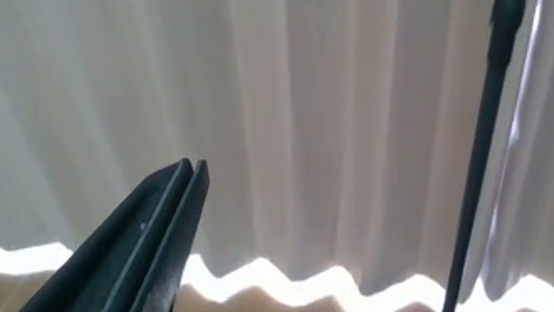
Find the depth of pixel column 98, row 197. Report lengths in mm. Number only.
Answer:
1245
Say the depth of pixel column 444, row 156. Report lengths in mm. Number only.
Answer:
1035
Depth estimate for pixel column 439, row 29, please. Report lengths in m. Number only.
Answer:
0.892
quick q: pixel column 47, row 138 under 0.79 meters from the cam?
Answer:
no
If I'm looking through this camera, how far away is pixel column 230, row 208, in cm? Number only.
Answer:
121.0
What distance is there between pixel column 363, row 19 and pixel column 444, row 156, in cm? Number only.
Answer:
31.6
